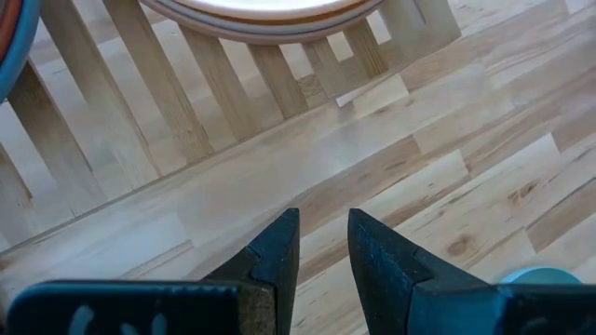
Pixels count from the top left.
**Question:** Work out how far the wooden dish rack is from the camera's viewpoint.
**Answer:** 156 mm

